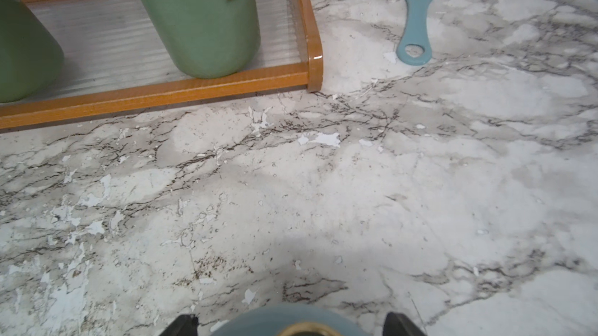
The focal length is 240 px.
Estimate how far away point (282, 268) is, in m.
0.15
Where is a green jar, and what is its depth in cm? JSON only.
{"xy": [207, 26], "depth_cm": 15.8}
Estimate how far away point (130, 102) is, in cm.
18.5
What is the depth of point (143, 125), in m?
0.20
